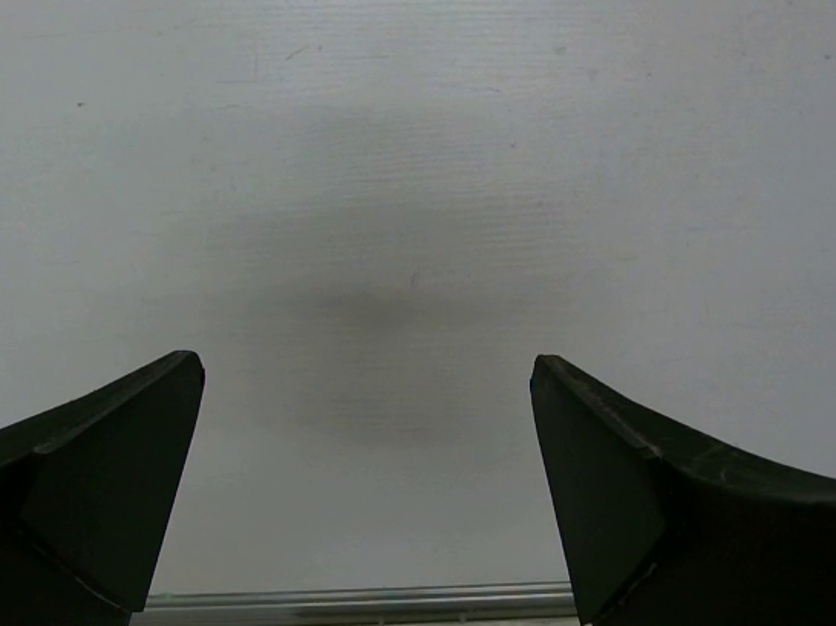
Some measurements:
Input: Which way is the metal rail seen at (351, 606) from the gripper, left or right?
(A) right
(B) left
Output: B
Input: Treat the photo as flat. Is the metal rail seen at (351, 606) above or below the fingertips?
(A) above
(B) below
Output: B
